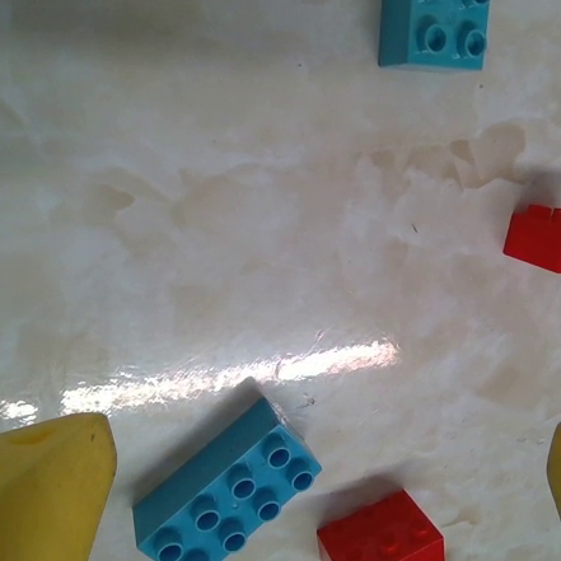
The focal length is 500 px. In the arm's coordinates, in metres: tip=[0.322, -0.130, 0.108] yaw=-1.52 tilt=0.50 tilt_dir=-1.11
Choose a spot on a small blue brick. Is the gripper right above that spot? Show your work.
Small blue brick: pixel (233, 485)
Where the gripper would land: (212, 294)
Gap right in the picture ≈ -0.001 m
Gap up in the picture ≈ -0.063 m
Picture right, in the arm's axes = (cos(yaw), sin(yaw)) = (cos(-1.52), sin(-1.52)) = (0.051, -0.999)
Picture up, in the arm's axes = (-sin(yaw), cos(yaw)) = (0.999, 0.051)
Move = gap right · picture right + gap up · picture up = -0.001 · (0.051, -0.999) + (-0.063) · (0.999, 0.051) = (-0.063, -0.002) m
New position = tip + move = (0.322, -0.130) + (-0.063, -0.002) = (0.259, -0.132) m
Distance to move = √((-0.063)² + (-0.002)²) = 0.063 m
Lined up (within 0.02 m)? 0.063 ≥ 0.02, so no
